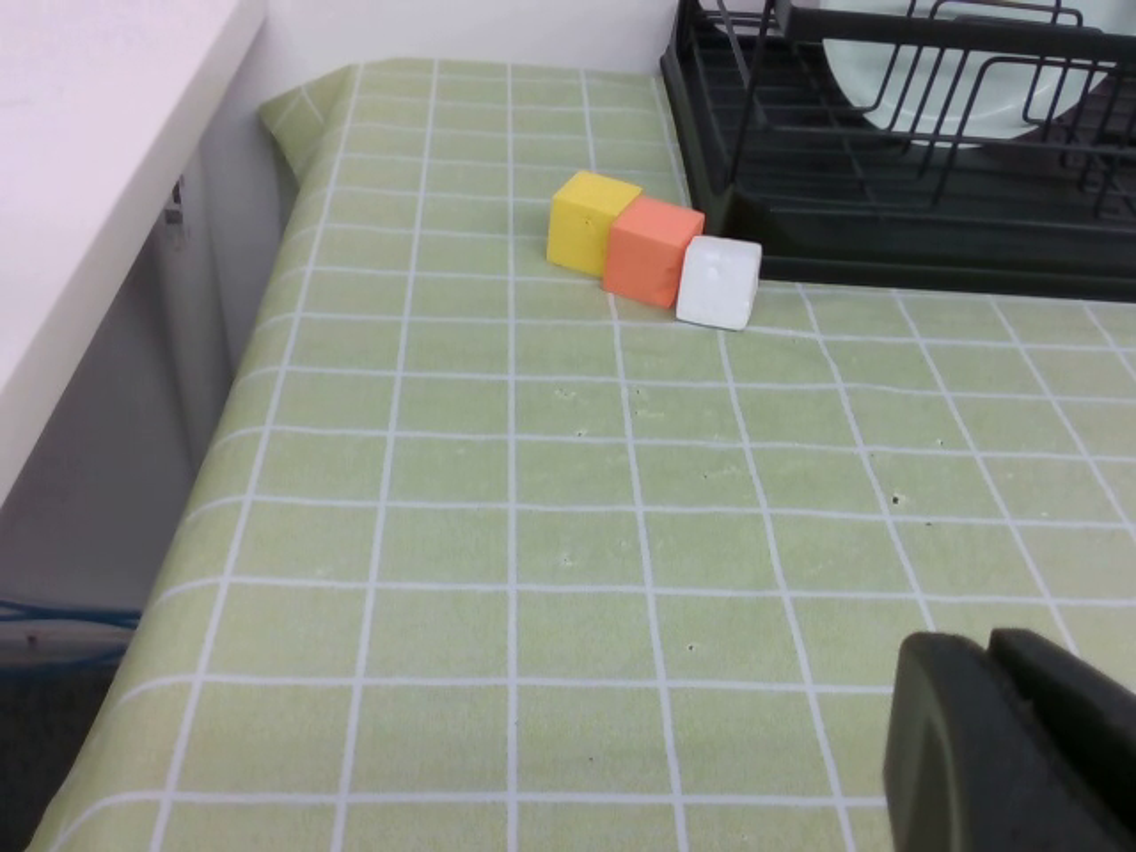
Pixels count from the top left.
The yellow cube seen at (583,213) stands 0.04 m high.
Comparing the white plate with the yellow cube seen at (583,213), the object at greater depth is the white plate.
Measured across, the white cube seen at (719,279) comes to 0.03 m.
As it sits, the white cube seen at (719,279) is 0.04 m tall.
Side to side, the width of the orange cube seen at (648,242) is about 0.04 m.
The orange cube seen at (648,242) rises 0.04 m from the table.
